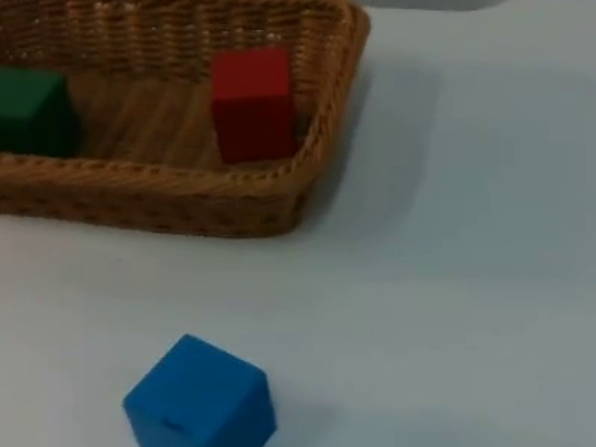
Query: When pixel columns are numbered from the right, which object has the smaller column index, the blue cube at (199, 410) or the green cube at (20, 111)?
Result: the blue cube
Query: Which side of the image, right or left, is nearer to the blue cube at (199, 410)?
Result: left
Query: Is the green cube at (20, 111) closer to the image's right edge than to its left edge?
Result: no
Query: Taking the top-left corner as the origin, which would have the maximum y pixel coordinate, the green cube at (20, 111) or the blue cube at (199, 410)?
Result: the blue cube
